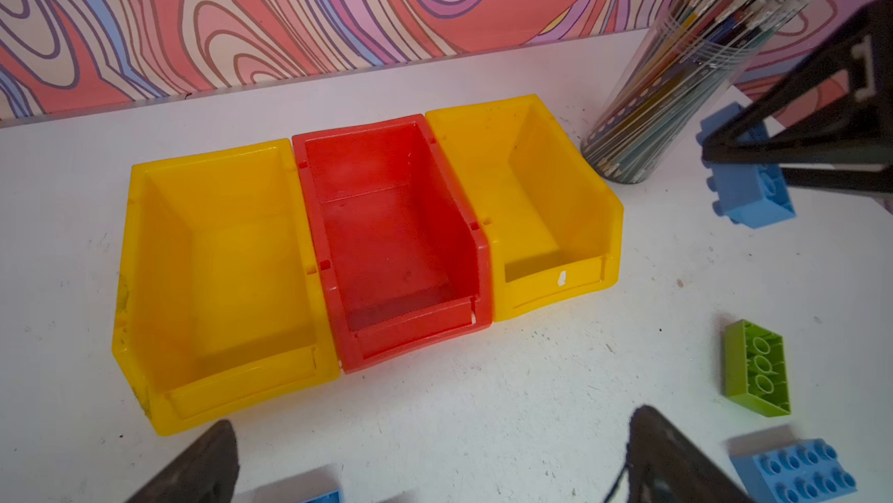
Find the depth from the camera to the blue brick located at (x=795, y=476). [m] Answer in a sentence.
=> Relative to the camera, the blue brick located at (x=795, y=476) sits at a depth of 0.244 m.
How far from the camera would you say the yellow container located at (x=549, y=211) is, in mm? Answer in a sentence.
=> The yellow container located at (x=549, y=211) has a depth from the camera of 346 mm.
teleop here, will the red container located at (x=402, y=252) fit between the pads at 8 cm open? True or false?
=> False
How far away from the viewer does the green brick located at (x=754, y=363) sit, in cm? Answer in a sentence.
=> The range from the camera to the green brick located at (x=754, y=363) is 28.0 cm.
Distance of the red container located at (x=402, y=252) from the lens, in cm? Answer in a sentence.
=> From the viewpoint of this photo, the red container located at (x=402, y=252) is 33.0 cm away.
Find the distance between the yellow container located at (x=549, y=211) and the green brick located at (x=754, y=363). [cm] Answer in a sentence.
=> The yellow container located at (x=549, y=211) and the green brick located at (x=754, y=363) are 19.6 cm apart.
